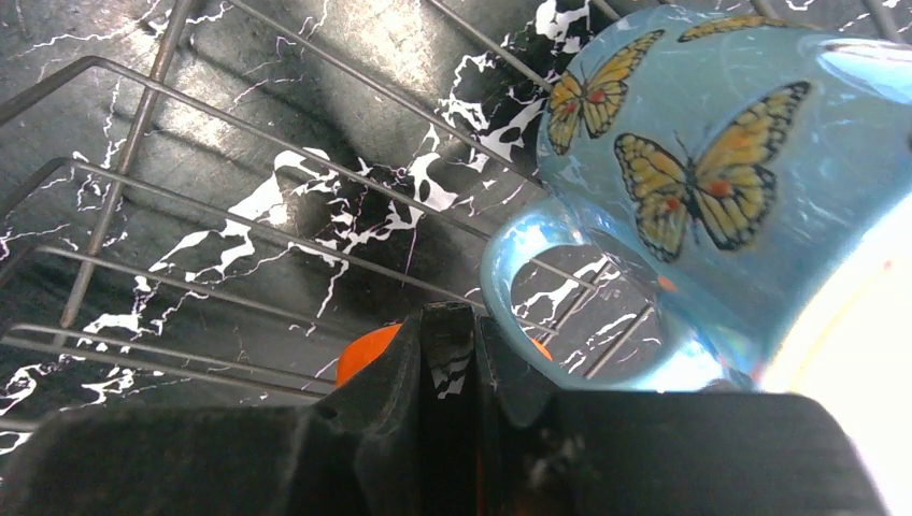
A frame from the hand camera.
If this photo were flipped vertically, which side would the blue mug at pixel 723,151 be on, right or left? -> right
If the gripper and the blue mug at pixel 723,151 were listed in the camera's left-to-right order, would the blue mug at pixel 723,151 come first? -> no
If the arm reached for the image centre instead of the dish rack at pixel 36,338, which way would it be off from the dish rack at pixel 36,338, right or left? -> right
